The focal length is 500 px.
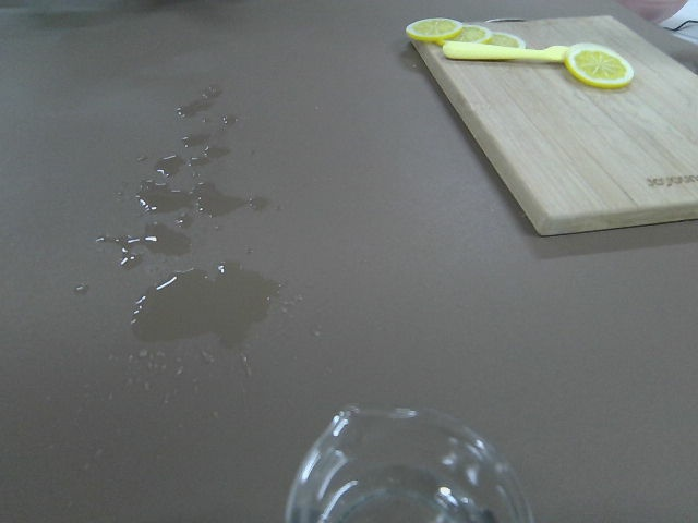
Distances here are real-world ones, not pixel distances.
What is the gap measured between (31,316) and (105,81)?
0.29 meters

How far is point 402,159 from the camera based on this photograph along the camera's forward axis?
391mm

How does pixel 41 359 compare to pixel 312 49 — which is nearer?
pixel 41 359

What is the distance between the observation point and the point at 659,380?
254mm

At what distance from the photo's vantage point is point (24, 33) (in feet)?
1.81

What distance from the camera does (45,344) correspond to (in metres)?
0.26

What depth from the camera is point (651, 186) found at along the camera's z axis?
13.46 inches

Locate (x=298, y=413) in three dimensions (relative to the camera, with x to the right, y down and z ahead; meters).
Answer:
(-0.024, 0.072, 0.237)

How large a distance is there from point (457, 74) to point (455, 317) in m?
0.27

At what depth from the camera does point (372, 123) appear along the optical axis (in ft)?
1.40

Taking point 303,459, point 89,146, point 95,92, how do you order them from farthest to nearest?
point 95,92
point 89,146
point 303,459

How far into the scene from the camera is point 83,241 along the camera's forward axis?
316mm

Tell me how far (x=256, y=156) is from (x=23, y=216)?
16.3cm

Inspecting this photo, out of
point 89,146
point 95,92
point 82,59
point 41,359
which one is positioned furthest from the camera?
point 82,59

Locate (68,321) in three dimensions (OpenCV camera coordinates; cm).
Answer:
(-15.2, 3.3, 27.1)

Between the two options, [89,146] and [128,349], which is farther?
[89,146]

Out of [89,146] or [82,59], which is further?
[82,59]

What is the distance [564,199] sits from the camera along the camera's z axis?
329 mm

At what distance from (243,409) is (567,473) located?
14.8cm

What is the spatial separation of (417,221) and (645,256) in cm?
14.5

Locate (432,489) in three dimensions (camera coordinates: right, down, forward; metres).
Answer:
(0.033, 0.093, 0.203)

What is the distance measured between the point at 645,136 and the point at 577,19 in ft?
0.84

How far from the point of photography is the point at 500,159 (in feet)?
1.22
